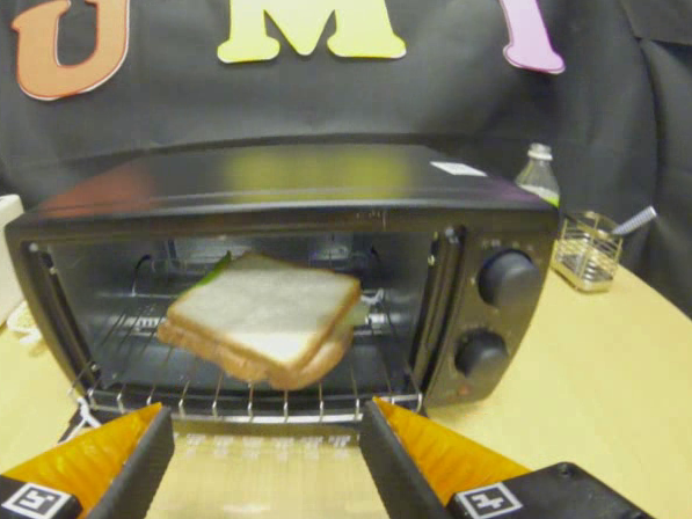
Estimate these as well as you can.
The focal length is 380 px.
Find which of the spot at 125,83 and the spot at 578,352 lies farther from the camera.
the spot at 125,83
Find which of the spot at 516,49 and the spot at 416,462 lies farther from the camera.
the spot at 516,49
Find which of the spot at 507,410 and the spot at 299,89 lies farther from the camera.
the spot at 299,89
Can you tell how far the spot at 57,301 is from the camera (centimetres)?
approximately 19.9cm
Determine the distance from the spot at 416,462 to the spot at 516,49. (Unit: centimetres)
approximately 87.1cm
